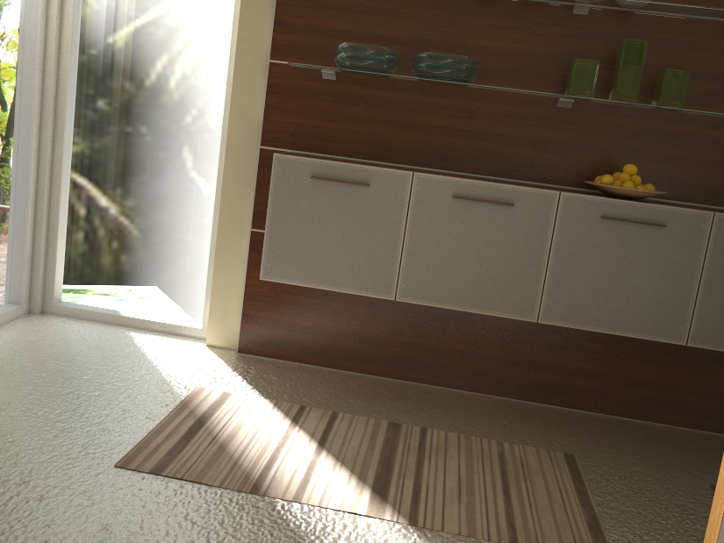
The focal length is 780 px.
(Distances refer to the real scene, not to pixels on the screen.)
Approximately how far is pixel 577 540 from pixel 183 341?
2.24m

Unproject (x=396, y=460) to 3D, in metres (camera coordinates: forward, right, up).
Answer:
(2.90, 0.13, -0.70)

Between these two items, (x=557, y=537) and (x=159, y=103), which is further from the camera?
(x=159, y=103)

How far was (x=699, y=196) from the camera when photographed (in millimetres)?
3554

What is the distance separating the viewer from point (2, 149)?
364 centimetres

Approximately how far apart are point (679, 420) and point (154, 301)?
2.67 m

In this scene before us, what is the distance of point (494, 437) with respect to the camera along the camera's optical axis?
3281 mm

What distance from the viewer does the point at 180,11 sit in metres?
3.81

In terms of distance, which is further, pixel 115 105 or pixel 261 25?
pixel 115 105

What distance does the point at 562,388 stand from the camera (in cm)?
377

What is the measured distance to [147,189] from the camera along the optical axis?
157 inches

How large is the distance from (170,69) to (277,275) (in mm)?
1256

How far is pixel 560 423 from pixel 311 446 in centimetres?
126

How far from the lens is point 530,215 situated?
3.31 metres

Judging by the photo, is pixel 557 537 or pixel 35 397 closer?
pixel 557 537

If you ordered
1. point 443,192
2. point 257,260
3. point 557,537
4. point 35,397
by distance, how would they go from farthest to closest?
1. point 257,260
2. point 443,192
3. point 35,397
4. point 557,537

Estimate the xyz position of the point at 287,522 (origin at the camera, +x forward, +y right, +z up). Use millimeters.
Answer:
(2351, -226, -757)

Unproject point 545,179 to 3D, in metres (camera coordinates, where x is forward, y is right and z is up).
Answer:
(3.61, 0.84, 0.42)

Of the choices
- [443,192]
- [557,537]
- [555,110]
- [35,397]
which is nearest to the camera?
[557,537]

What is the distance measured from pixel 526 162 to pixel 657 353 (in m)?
1.08

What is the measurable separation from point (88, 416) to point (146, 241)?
1336mm

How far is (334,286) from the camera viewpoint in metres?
3.45

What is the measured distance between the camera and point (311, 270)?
345cm
